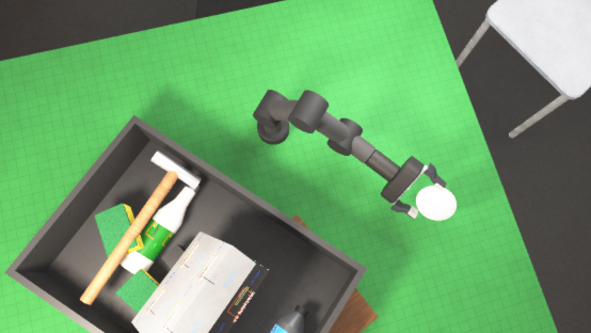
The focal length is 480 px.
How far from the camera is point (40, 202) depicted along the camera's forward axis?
113.6 cm

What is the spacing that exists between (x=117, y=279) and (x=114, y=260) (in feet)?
0.37

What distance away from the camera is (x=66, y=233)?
107.6 cm

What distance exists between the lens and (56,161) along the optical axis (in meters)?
1.16

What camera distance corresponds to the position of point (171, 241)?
1112 mm

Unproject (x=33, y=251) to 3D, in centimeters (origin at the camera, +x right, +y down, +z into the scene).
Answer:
(-52.5, 17.2, 99.9)

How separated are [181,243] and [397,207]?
0.50 metres

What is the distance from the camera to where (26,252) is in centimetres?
98.8

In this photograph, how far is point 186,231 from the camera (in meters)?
1.12

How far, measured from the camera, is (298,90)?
121.5 cm

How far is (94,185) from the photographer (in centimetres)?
106.1

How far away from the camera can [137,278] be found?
1018mm

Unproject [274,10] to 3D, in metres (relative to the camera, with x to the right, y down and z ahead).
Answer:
(-0.053, -0.409, 1.272)

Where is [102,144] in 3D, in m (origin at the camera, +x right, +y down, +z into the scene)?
(-0.455, -0.051, 1.172)
